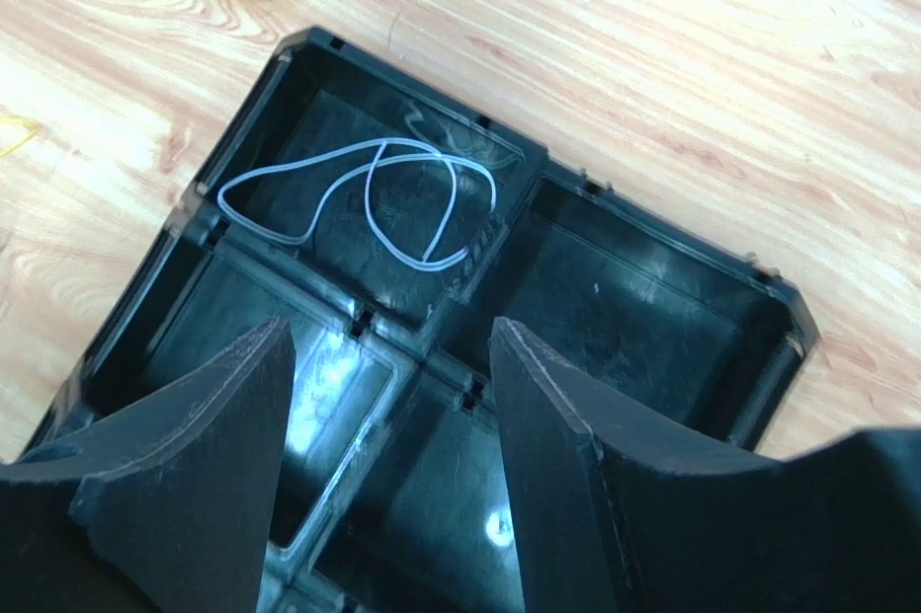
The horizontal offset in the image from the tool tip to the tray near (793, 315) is 7.6 in to the right.
